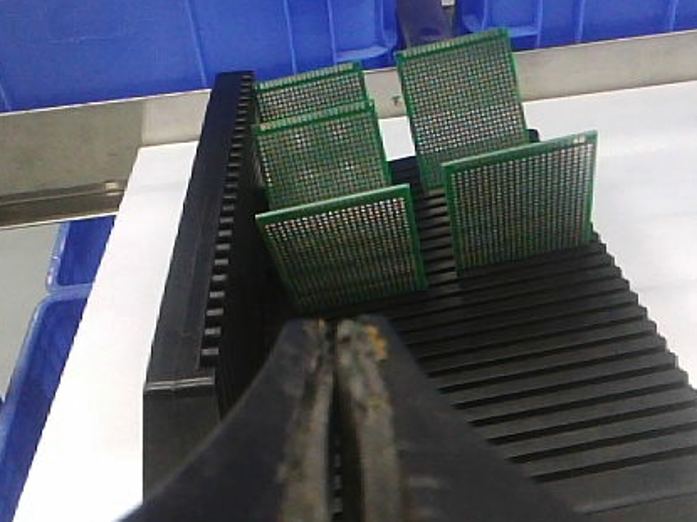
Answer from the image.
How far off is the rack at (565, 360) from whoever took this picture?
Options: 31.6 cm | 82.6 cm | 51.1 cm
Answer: 31.6 cm
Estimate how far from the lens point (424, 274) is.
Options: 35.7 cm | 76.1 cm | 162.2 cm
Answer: 35.7 cm
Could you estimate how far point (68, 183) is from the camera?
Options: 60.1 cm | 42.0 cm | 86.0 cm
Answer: 60.1 cm
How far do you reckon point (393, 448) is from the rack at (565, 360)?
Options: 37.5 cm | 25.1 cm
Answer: 25.1 cm
